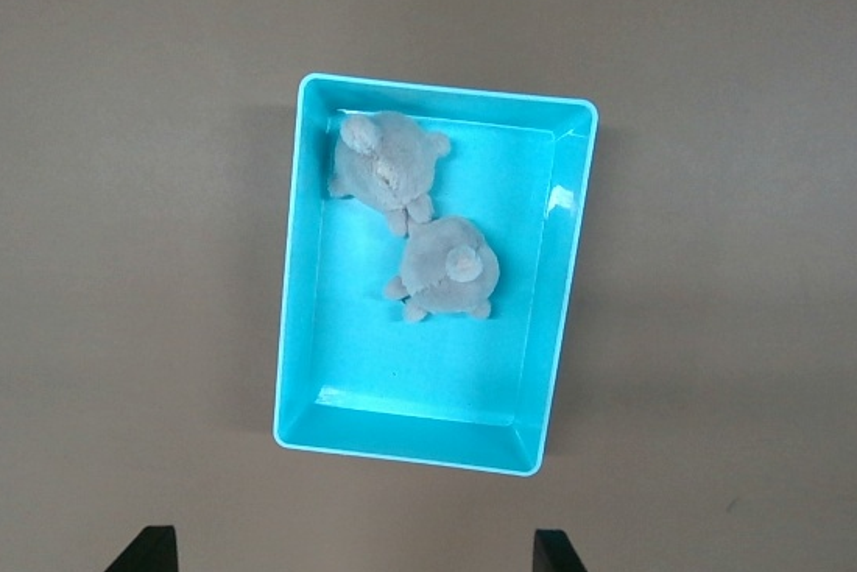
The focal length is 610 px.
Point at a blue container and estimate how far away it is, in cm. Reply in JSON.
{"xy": [444, 390], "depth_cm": 63.2}
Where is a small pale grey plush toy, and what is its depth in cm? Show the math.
Location: (385, 156)
Edges: (336, 158), (432, 183)
Apparent size = √((432 − 336)² + (183 − 158)²) = 99 px
Real size ≈ 8.9 cm
Depth = focal length × real size / apparent size = 610 × 8.9 / 99 = 54.8 cm
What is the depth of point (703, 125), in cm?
57.0
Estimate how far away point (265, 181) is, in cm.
60.0
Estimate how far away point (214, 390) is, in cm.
64.4
